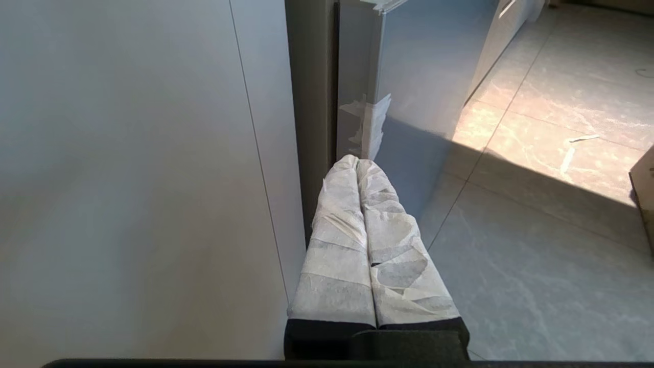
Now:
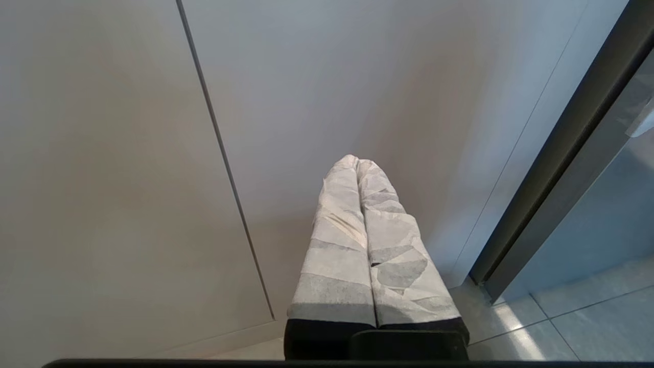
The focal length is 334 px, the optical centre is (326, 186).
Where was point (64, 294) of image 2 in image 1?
out of view
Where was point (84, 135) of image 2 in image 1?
out of view
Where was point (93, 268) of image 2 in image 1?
out of view
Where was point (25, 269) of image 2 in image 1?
out of view
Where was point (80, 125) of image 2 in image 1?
out of view
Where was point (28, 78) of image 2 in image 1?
out of view
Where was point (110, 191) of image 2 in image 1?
out of view
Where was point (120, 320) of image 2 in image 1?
out of view
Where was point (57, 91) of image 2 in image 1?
out of view
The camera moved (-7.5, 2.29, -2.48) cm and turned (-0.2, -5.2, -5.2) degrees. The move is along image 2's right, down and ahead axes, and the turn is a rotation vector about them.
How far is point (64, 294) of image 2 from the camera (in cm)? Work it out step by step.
Same point in image 1: out of view, so can't triangulate
Depth by eye ≈ 51.1 cm
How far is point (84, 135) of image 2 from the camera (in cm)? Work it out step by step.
Same point in image 1: out of view, so can't triangulate
Depth by eye ≈ 34.7 cm
